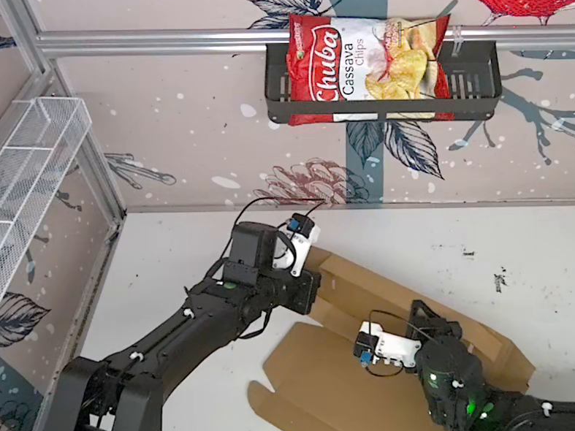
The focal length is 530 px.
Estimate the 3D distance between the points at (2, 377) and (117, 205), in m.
0.484
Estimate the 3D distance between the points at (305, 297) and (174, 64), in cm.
54.1
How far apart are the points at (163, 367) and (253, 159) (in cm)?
74.2
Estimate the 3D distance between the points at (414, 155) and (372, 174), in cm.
10.3
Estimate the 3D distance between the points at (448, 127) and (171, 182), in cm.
63.7
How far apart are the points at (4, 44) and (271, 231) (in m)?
0.590
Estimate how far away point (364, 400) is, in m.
0.933
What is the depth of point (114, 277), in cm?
110.5
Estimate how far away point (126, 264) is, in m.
1.146
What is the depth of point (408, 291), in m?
0.868
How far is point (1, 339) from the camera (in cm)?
87.5
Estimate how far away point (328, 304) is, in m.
1.040
